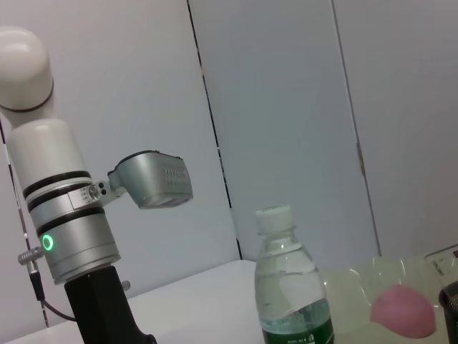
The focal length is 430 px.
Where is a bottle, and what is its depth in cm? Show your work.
Position in the image: (291, 302)
Edge pixels: (255, 283), (317, 272)
Apparent size = √((317 - 255)² + (283 - 272)²) = 63 px
Actual size ≈ 5.3 cm
Depth = focal length · actual size / apparent size = 430 · 5.3 / 63 = 36.2 cm
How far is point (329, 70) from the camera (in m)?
0.618
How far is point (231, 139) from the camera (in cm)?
89.1
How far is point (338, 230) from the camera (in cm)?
67.2
